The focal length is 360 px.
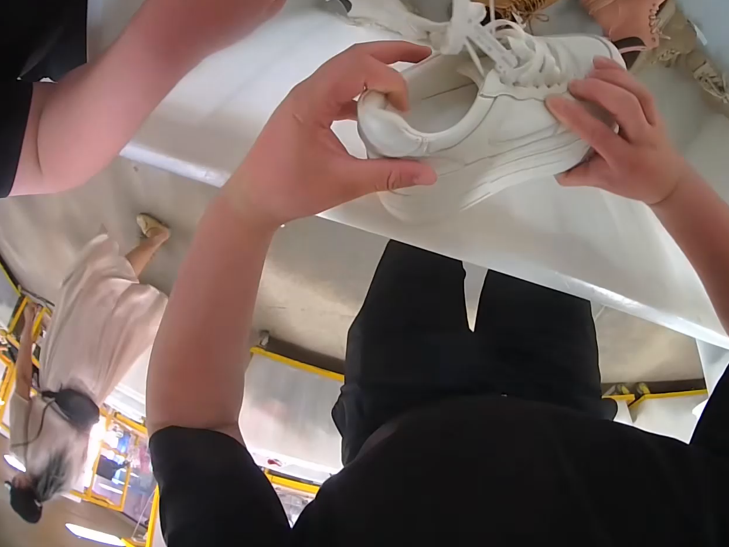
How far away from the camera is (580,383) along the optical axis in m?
0.456

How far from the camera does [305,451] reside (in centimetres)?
215.9

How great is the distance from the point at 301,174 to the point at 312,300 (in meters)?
1.764

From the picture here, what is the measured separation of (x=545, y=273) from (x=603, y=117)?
0.690 feet

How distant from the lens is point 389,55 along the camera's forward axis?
0.699 feet

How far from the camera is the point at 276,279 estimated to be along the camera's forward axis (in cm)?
189.9

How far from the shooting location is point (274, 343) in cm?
233.5

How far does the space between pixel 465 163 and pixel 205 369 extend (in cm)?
26.1

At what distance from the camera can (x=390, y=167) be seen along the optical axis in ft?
0.713

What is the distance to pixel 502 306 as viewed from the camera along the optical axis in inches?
22.51

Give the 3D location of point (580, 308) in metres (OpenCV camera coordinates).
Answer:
(0.342, 0.060, 0.501)

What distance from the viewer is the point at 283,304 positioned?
2.046 m

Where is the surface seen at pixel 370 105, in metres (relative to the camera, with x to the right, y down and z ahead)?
(0.000, -0.099, 0.198)

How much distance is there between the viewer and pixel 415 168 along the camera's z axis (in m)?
0.217

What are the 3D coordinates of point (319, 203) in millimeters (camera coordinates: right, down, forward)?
(-31, -45, 234)

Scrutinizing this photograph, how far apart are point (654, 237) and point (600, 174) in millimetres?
298
